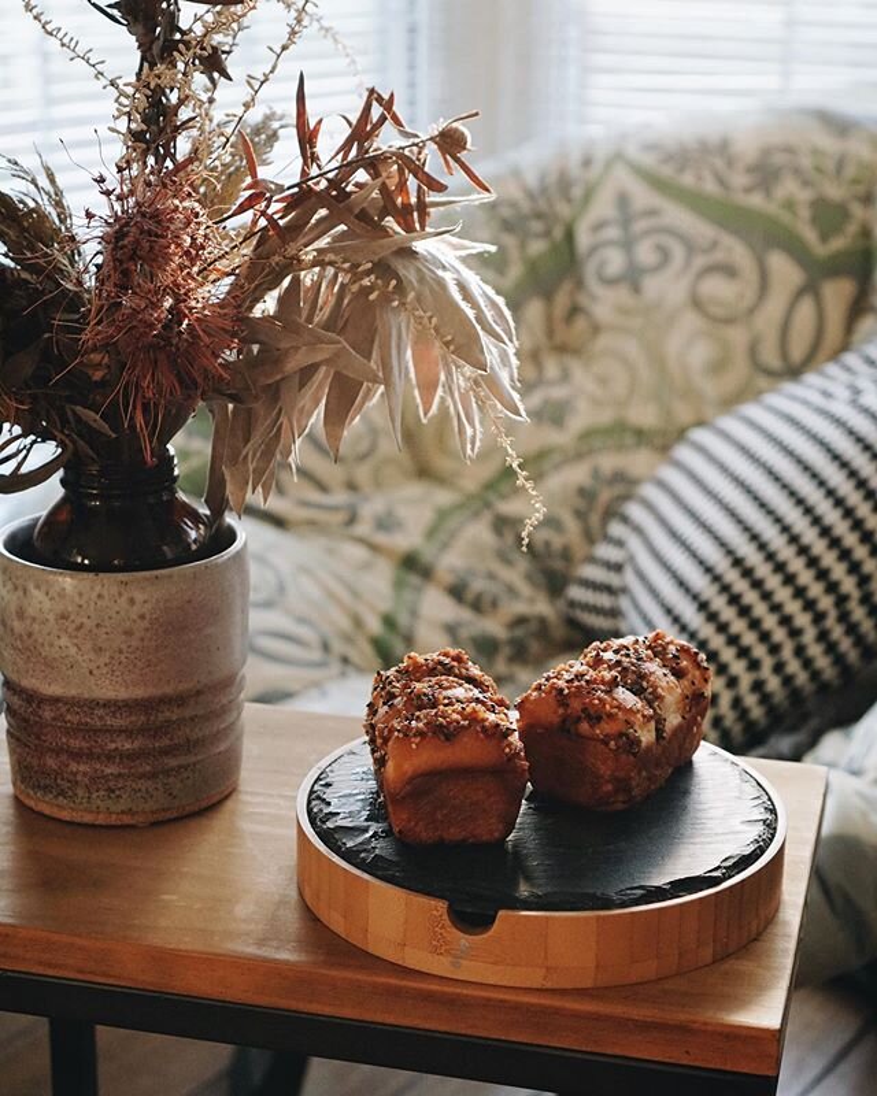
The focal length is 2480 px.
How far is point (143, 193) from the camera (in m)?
1.123
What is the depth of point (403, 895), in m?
1.098
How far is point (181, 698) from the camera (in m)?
1.240
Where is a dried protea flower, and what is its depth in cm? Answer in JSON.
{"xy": [158, 303], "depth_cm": 113.4}
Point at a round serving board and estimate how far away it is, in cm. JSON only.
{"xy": [548, 880], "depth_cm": 111.0}
